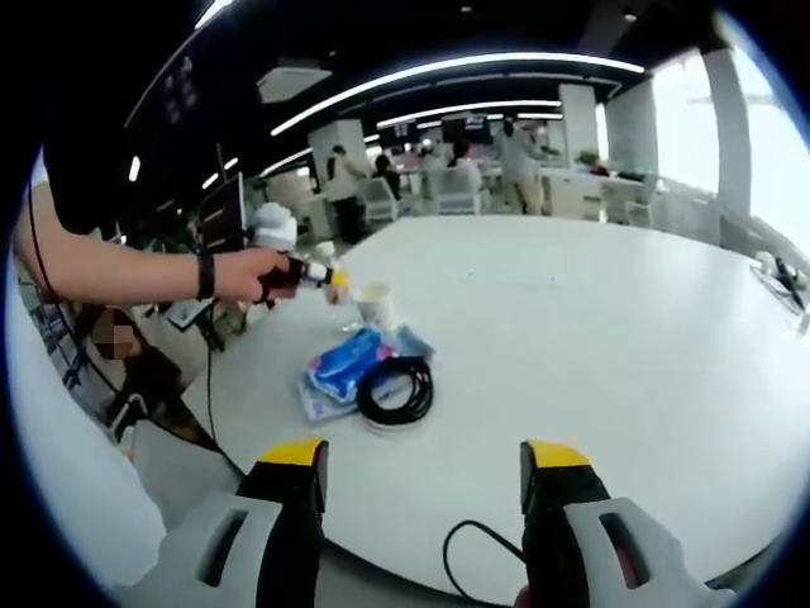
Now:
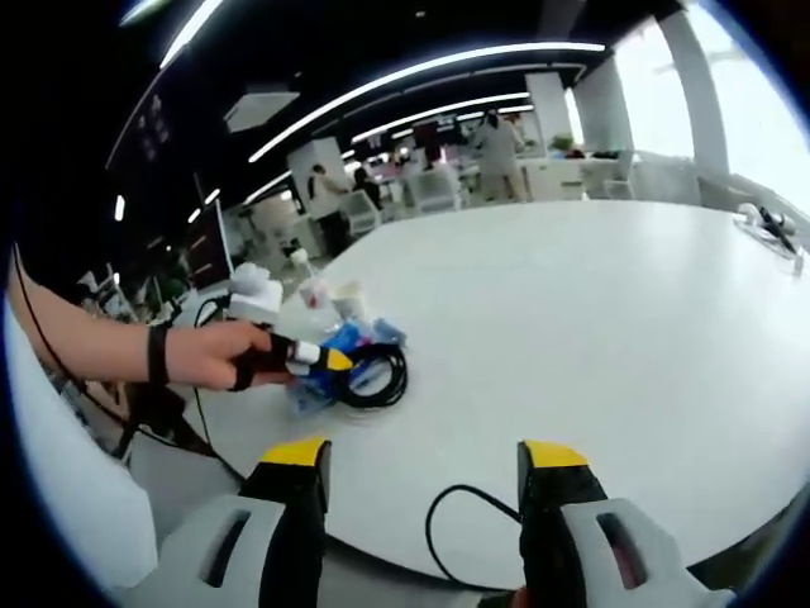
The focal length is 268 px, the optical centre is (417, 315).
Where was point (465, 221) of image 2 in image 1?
[488, 227]
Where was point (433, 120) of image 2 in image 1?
[462, 117]
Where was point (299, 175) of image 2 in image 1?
[319, 154]
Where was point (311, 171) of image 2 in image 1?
[332, 151]
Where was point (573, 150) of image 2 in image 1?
[599, 166]
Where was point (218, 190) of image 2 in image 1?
[236, 159]
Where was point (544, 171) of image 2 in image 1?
[568, 184]
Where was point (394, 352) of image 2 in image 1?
[418, 365]
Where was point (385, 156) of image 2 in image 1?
[407, 145]
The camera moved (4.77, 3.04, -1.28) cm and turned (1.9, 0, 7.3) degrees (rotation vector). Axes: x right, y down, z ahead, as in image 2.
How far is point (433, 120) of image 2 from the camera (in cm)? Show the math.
Match in image 1: (462, 117)
Lens distortion: too large to triangulate
Estimated depth ≈ 270.8 cm
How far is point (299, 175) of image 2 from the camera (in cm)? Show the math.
Match in image 1: (319, 154)
Lens distortion: too large to triangulate
Estimated depth ≈ 463.3 cm
